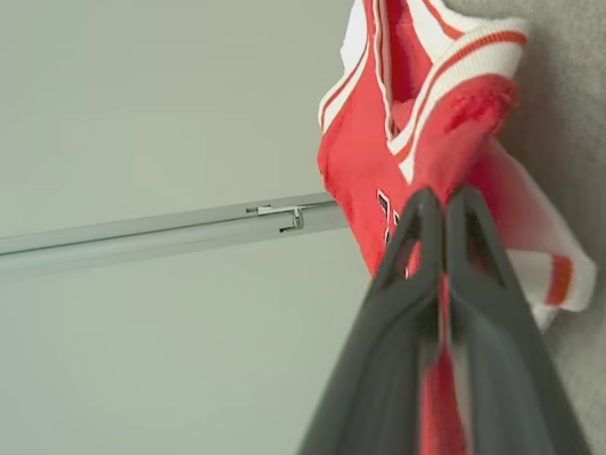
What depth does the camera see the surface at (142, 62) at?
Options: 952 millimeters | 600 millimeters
600 millimeters
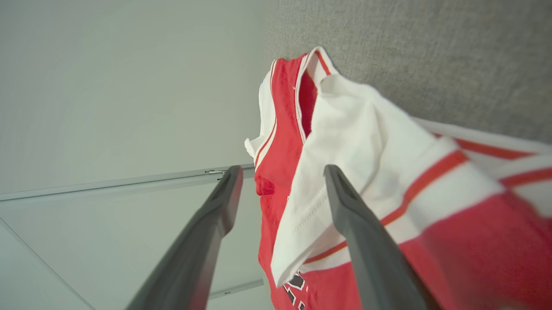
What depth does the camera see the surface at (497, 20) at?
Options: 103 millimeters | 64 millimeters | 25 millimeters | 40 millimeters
64 millimeters
